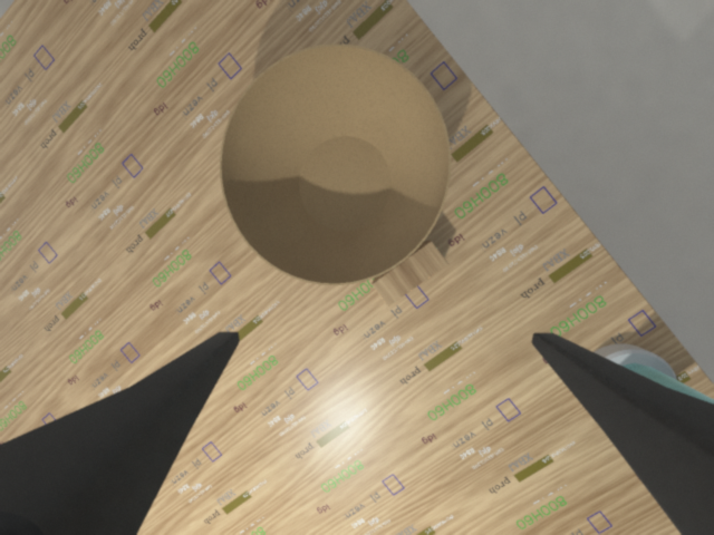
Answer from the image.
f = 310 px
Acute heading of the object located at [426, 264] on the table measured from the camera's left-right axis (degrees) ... 37°
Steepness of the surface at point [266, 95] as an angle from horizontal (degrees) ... 71°
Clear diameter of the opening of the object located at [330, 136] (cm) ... 20.4 cm
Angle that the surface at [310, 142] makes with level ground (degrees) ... 43°
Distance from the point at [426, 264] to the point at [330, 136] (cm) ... 17.8 cm
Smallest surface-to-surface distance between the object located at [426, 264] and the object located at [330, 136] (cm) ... 2.2 cm
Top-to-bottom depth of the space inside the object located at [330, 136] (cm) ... 8.0 cm
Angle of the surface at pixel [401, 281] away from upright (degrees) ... 90°
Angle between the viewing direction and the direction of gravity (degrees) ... 9°
